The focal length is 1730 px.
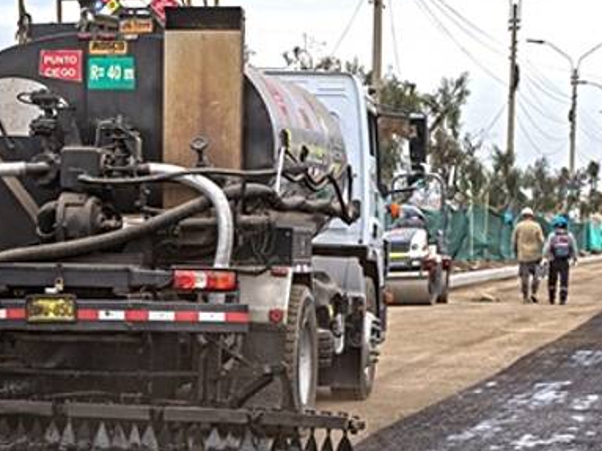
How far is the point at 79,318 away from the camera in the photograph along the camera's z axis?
36.1 feet

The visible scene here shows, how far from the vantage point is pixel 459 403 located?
15.1m

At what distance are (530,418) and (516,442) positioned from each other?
1.56 metres

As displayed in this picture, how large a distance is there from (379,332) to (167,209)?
16.7 feet

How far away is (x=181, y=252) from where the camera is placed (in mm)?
11983

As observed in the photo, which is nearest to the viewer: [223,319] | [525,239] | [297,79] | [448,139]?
[223,319]

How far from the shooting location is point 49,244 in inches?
469

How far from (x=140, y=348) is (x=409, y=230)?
70.2 ft

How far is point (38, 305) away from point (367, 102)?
20.8 feet

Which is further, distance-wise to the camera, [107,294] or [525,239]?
[525,239]

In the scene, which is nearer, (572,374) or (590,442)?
(590,442)

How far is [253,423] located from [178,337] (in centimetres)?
106

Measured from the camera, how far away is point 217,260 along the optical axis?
37.2ft

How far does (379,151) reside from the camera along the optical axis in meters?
17.4

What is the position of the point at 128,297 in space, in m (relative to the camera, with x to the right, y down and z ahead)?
(-1.13, 0.47, 11.32)

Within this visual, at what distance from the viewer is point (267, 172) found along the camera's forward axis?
464 inches

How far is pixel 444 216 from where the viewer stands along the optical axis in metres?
42.3

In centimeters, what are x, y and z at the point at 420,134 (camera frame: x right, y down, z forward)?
(124, -94, 1789)

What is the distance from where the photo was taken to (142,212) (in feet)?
39.1

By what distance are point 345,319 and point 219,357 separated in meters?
3.42

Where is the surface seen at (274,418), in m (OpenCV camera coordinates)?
(-0.17, 1.20, 10.76)

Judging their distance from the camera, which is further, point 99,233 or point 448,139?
point 448,139

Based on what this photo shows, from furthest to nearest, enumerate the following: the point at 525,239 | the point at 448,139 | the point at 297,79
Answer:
the point at 448,139 → the point at 525,239 → the point at 297,79
